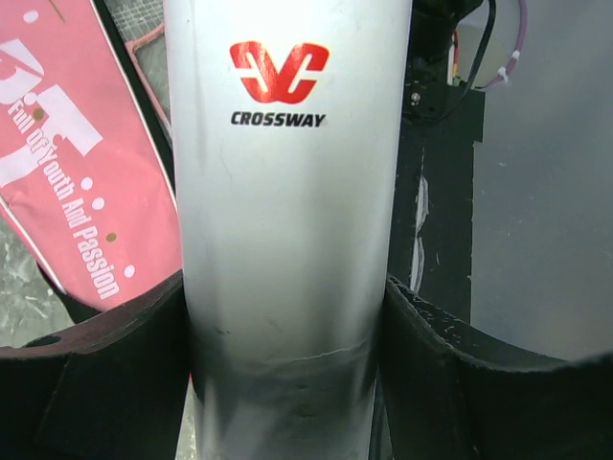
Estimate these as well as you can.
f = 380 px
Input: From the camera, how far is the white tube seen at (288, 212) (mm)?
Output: 85 mm.
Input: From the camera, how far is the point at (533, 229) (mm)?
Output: 356 mm.
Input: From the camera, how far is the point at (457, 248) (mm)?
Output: 348 mm.
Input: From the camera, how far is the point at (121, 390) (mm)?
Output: 77 mm.
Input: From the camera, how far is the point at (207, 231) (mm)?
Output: 90 mm.
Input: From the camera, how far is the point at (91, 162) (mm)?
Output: 343 mm.
